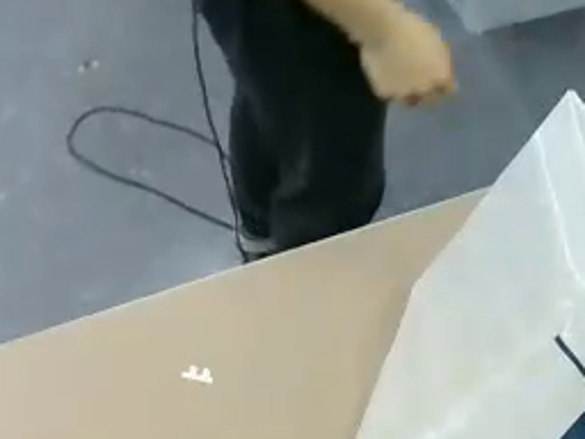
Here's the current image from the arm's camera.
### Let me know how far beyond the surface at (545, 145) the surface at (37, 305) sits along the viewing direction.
4.0 feet

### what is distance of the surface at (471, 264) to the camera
1.2 feet

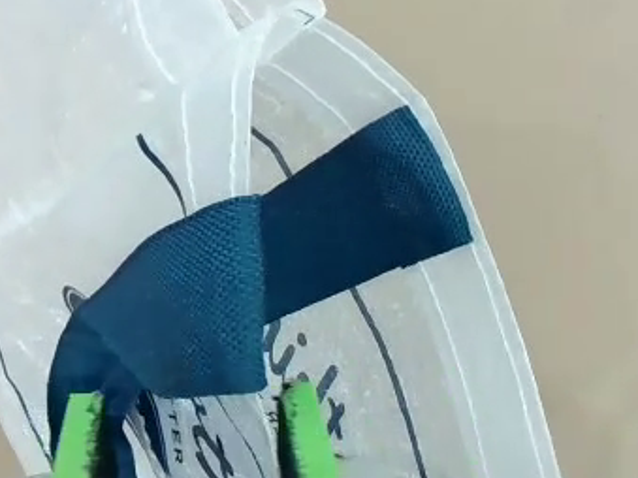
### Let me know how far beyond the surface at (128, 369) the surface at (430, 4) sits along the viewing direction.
0.9 feet

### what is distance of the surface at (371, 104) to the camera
0.5 feet

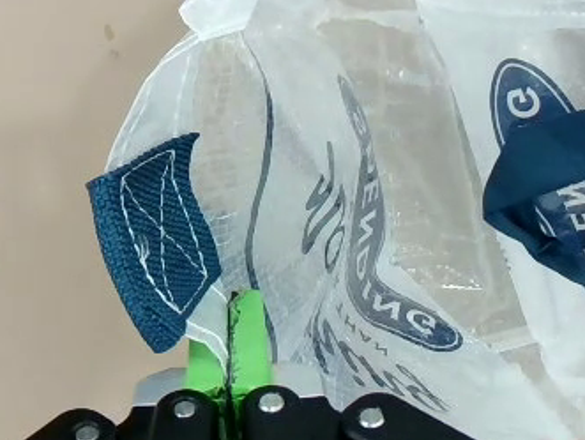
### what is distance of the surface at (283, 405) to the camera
0.4 feet

